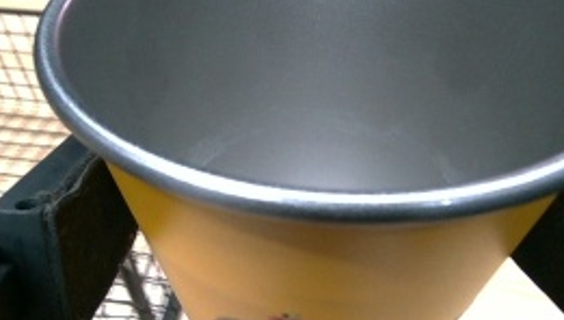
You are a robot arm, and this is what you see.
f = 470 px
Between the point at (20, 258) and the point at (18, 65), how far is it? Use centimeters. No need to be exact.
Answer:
around 34 cm
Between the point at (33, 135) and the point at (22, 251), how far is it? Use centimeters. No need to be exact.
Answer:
around 26 cm
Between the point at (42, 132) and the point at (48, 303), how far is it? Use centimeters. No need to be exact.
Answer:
around 26 cm
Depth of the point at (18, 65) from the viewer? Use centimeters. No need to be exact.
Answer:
around 35 cm
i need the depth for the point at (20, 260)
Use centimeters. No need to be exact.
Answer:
around 7 cm
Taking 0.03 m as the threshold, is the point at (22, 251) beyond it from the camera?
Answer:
yes
